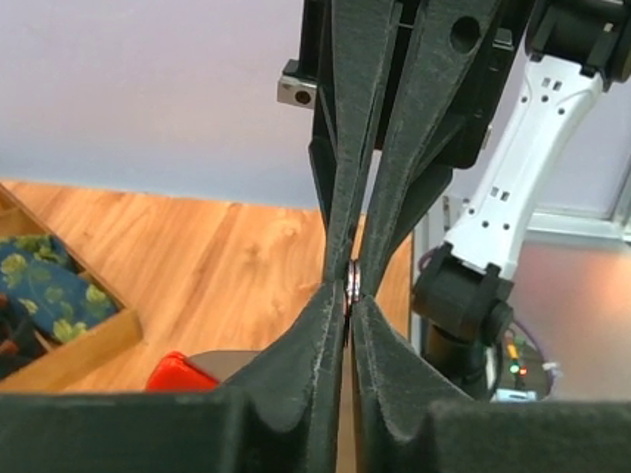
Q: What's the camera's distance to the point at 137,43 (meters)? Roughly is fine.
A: The camera is 0.77 m from the point at 137,43.
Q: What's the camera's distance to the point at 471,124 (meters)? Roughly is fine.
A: The camera is 0.19 m from the point at 471,124.
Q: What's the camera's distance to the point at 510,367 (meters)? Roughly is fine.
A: The camera is 0.61 m from the point at 510,367.
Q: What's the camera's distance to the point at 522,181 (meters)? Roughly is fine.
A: The camera is 0.49 m from the point at 522,181.
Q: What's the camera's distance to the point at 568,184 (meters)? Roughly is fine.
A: The camera is 0.80 m from the point at 568,184.
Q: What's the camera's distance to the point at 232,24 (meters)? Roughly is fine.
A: The camera is 0.74 m from the point at 232,24.
